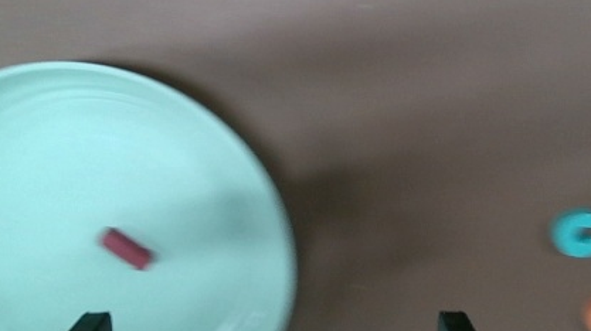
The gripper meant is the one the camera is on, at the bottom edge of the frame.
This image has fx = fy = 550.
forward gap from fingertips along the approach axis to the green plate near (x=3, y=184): 10cm
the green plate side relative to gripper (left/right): Left
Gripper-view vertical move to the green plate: Up
